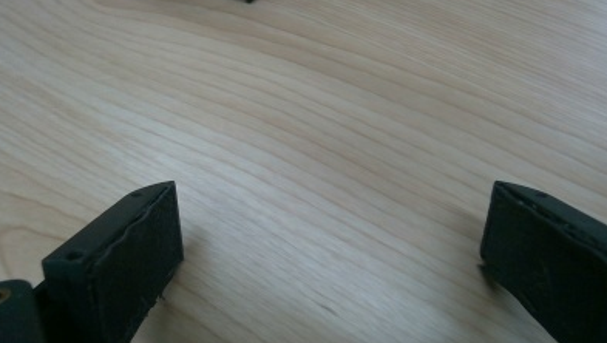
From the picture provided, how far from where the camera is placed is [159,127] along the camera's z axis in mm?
119

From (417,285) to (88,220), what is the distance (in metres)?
0.101

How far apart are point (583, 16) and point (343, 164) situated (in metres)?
0.132

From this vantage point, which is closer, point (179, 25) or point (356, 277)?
point (356, 277)

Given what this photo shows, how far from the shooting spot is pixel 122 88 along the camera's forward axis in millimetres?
128

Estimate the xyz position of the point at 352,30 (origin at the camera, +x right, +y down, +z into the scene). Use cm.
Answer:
(2.1, -6.0, 14.3)

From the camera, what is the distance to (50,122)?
120mm

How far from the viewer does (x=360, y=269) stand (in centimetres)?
9.5

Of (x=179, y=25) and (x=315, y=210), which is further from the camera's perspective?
(x=179, y=25)

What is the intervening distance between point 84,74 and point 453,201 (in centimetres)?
14.4

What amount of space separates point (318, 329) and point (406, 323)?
2.4 centimetres

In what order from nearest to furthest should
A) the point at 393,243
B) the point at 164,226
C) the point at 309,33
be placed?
the point at 164,226, the point at 393,243, the point at 309,33

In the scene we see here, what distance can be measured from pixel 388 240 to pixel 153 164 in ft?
0.260

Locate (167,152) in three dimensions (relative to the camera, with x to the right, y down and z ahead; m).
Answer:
(-0.046, -0.007, 0.114)

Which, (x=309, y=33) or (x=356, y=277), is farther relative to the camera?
(x=309, y=33)

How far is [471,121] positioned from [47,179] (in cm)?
14.6

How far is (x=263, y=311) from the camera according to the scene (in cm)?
9.0

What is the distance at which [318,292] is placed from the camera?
9.2 centimetres

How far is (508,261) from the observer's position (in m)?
0.077

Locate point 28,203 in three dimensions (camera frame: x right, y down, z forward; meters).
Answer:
(-0.088, 0.010, 0.106)

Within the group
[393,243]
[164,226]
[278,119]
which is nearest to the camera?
[164,226]

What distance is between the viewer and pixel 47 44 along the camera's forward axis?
139 millimetres

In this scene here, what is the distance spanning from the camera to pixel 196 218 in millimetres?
103
